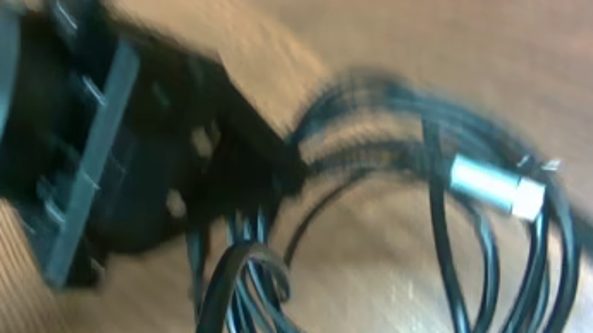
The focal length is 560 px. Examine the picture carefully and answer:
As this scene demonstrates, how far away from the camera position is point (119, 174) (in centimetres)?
12.4

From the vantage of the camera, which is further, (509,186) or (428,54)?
(428,54)

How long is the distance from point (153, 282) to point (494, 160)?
0.886ft

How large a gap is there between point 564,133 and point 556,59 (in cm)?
5.3

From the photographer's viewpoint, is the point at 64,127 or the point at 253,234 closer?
the point at 64,127

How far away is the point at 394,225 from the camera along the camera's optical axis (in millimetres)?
372

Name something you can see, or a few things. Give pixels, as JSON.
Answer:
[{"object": "coil", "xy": [473, 297]}]

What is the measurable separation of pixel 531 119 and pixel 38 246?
0.326 meters

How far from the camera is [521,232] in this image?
351 millimetres

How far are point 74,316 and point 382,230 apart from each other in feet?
0.783

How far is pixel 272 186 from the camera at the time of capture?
0.203 m

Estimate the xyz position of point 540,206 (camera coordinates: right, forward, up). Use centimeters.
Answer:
(8.5, 21.3, -1.5)

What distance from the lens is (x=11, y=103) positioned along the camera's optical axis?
126mm

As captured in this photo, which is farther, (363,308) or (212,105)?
(363,308)

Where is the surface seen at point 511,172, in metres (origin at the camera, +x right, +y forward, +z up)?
(0.075, 0.213, -0.003)

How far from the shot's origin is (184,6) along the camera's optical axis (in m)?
0.504

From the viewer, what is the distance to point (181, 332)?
1.244 feet

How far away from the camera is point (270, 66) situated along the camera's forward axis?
17.72 inches
